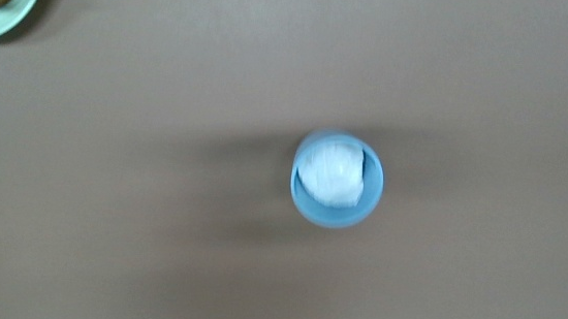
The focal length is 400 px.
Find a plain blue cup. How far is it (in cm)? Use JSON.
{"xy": [324, 216], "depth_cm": 38.1}
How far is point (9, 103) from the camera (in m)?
0.418
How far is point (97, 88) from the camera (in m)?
0.412
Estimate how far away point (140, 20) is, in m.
0.389
